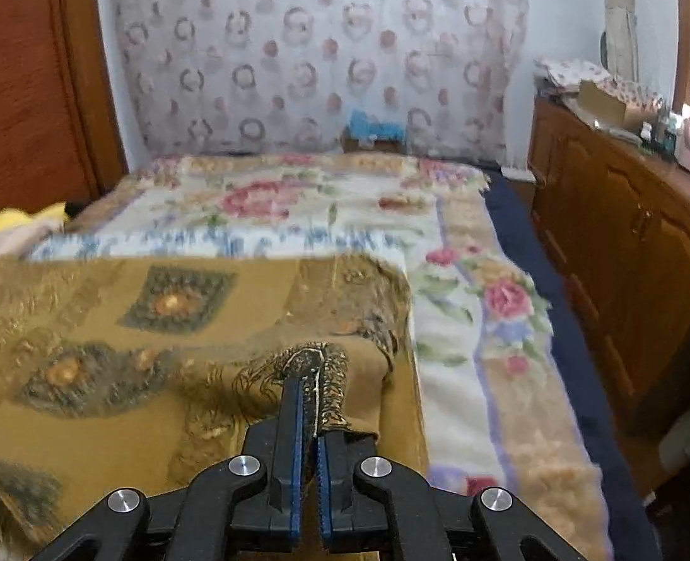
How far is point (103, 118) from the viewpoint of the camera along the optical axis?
1.851 meters

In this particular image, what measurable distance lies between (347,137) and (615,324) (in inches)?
60.83

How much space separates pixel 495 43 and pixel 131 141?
2.245 meters

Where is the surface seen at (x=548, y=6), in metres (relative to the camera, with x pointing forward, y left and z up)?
(1.474, -1.130, 1.445)

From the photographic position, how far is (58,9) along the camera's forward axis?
0.844 metres

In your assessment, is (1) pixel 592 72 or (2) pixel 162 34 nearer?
(1) pixel 592 72

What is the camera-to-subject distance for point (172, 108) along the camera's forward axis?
1995mm

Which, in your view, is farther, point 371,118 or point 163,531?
point 371,118

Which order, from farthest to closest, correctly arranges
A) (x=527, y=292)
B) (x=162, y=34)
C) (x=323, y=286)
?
(x=162, y=34) > (x=527, y=292) > (x=323, y=286)

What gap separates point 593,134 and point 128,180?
1.866 metres

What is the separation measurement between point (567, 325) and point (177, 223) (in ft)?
3.519

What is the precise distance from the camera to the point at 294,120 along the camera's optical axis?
2.027 m

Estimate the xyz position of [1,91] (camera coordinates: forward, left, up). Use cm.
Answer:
(73.0, 103.5, 60.2)

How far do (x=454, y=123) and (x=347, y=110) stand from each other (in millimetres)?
582

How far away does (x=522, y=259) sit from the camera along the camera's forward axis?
92.8cm

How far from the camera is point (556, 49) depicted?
1.613m

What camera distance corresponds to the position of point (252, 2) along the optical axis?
1.623 m

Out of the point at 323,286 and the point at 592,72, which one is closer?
the point at 323,286

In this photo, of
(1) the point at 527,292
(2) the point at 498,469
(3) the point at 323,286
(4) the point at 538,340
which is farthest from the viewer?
(1) the point at 527,292

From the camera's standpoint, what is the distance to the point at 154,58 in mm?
1795

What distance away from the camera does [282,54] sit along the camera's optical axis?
5.927ft

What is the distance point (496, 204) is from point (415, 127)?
0.990 meters

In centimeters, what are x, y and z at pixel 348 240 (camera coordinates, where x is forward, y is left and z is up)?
(46.6, -0.4, 4.8)
